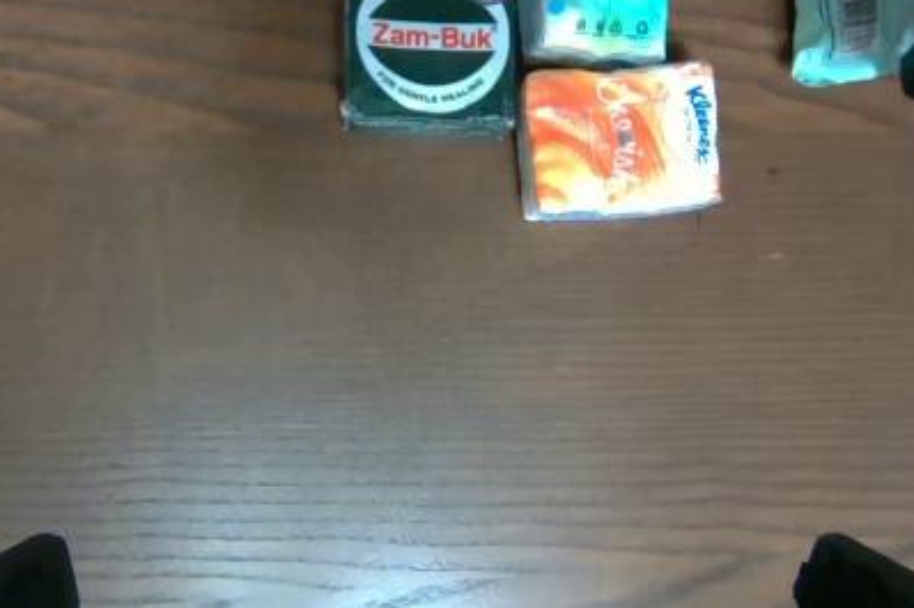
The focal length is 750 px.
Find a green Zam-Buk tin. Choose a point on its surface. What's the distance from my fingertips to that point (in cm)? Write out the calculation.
Where the fingertips would meet: pixel (426, 579), depth ≈ 9.5 cm
Green Zam-Buk tin: pixel (430, 1), depth ≈ 26.9 cm
Ahead = object depth − fingertip depth = 26.9 − 9.5 = 17.4 cm
Right of the fingertips ≈ 0.0 cm
Down from the fingertips ≈ -14.8 cm
Distance = √(ahead² + right² + down²) = √(17.4² + 0.0² + (-14.8)²) = 22.8 cm
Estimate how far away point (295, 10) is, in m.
0.287
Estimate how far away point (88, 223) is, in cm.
27.9
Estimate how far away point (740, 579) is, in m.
0.316
